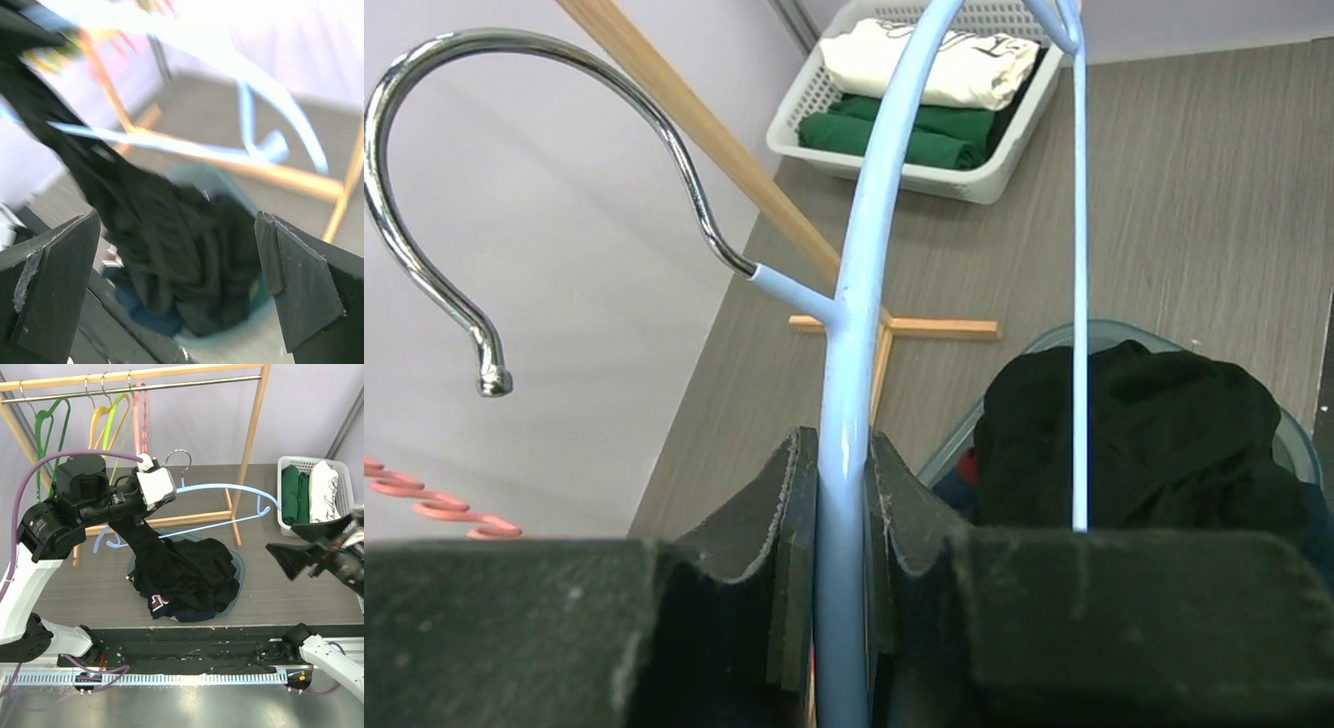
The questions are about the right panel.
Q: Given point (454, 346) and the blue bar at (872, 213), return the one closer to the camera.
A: blue bar at (872, 213)
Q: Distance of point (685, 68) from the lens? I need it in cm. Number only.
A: 75.1
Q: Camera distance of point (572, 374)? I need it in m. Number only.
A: 0.687
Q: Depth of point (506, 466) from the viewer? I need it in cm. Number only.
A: 63.9
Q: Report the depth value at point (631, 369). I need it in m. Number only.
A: 0.757
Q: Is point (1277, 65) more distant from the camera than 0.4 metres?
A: Yes.
